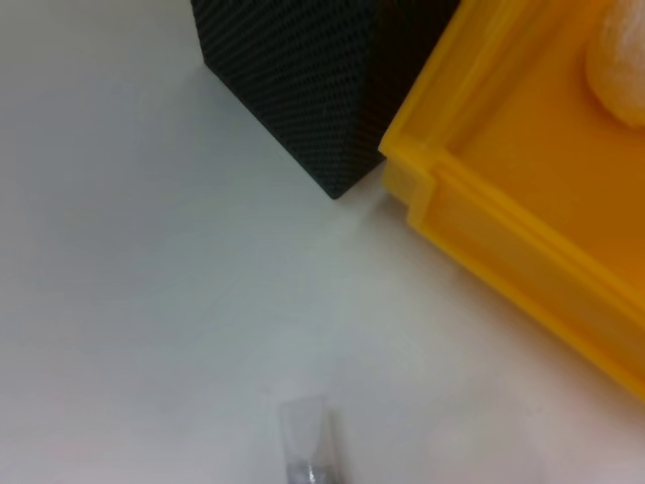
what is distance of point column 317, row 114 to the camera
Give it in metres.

0.173 metres

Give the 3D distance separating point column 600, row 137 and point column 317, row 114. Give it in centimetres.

11.1 centimetres

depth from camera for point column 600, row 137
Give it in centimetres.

22.1 centimetres

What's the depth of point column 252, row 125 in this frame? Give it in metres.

0.217 metres

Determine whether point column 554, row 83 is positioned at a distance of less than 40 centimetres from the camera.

yes

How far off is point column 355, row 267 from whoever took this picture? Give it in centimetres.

20.5 centimetres

